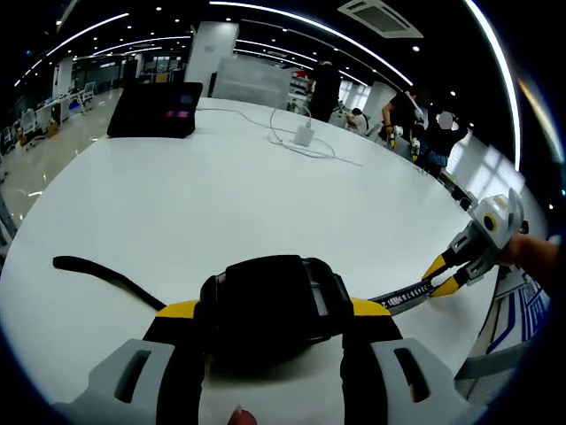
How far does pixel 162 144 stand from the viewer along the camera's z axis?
30.7 cm

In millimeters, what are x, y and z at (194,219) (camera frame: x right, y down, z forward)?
(-100, 7, 196)

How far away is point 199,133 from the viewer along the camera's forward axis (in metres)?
0.391

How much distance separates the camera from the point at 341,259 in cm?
21.6

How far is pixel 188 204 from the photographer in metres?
0.209

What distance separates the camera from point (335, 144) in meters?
0.658

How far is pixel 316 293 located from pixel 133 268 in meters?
0.159

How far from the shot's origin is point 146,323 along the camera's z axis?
0.318ft

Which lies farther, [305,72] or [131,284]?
[305,72]

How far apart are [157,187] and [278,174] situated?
0.204 m

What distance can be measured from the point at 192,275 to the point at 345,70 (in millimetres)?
7117

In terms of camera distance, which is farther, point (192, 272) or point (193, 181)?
point (193, 181)

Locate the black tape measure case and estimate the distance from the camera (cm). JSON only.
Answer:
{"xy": [269, 305], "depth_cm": 7.2}

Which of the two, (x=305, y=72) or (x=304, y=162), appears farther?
(x=305, y=72)

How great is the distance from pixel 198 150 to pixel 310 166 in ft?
0.780

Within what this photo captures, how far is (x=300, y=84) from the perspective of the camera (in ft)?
17.143

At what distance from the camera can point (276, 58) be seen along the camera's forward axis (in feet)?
16.177

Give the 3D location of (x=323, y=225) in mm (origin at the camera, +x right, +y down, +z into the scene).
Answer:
(57, 18, 258)
